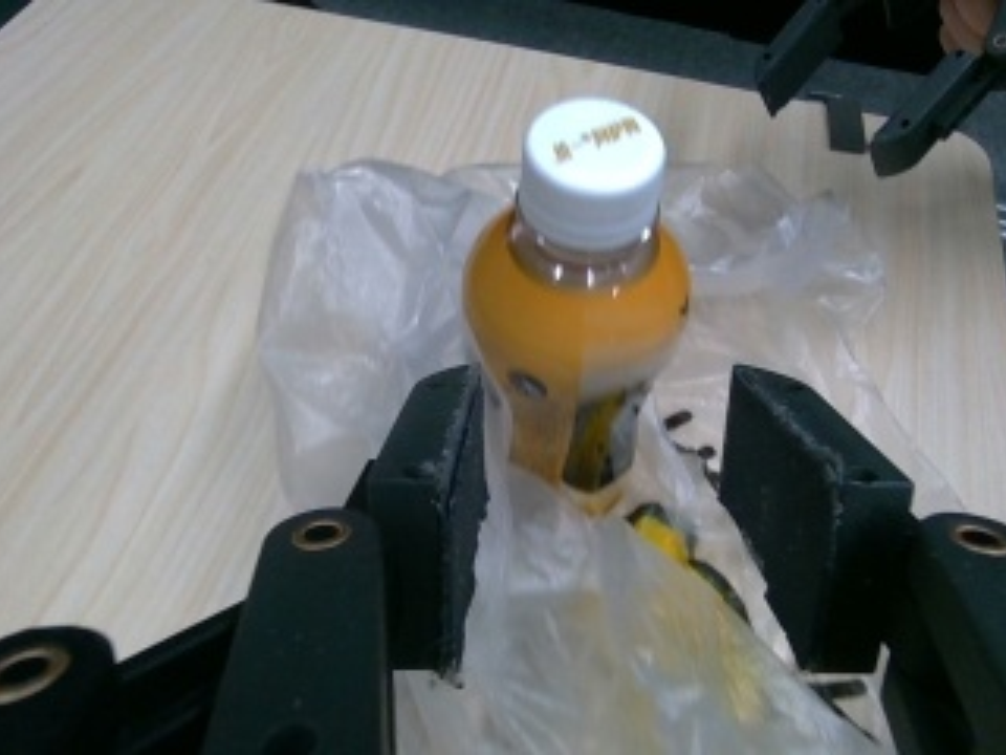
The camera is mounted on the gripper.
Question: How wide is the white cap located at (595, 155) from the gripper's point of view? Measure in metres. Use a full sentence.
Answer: Width-wise, the white cap located at (595, 155) comes in at 0.028 metres.

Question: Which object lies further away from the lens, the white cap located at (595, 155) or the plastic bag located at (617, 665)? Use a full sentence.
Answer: Ranking the white cap located at (595, 155) and the plastic bag located at (617, 665) by depth, the farther comes out as the plastic bag.

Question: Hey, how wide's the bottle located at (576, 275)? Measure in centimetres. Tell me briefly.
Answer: The width of the bottle located at (576, 275) is 5.5 centimetres.

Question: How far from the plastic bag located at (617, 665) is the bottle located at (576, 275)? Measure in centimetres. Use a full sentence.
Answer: The real-world distance between the bottle located at (576, 275) and the plastic bag located at (617, 665) is approximately 14.8 centimetres.

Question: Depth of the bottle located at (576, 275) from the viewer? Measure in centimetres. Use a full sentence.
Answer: Along the camera's viewing axis, the bottle located at (576, 275) is 15.3 centimetres out.

